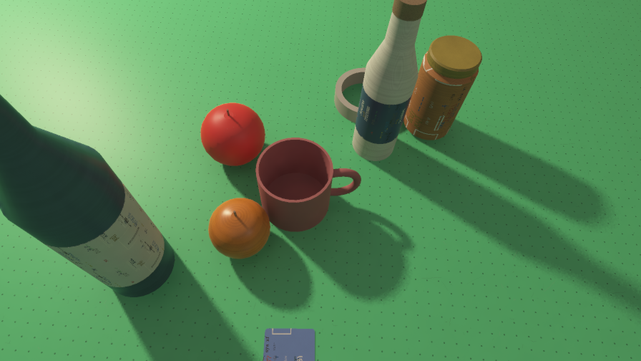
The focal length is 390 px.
Between the jar at pixel <442, 86> and the bottle at pixel <388, 84>, the distance is 90 mm.
The distance separating the mug at pixel <298, 180> and the point at <13, 228> is roughly 351 mm.
The image puts the point at <534, 66> at a depth of 656 mm.
The z-distance from the camera to the mug at pixel <298, 180> is 516 mm.
The jar at pixel <442, 86> appears at a camera distance of 471 mm.
For the bottle at pixel <388, 84> versus the point at <7, 136>, closer to the camera is the point at <7, 136>.
